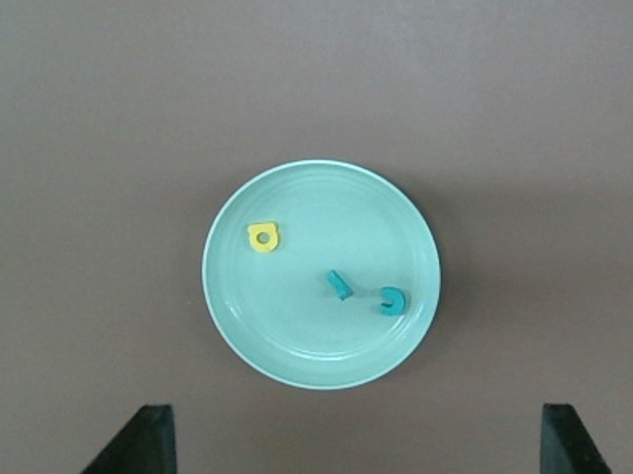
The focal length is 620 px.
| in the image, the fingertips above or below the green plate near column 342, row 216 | Below. |
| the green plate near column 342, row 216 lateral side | Left. |
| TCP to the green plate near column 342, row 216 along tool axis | 362 mm. |
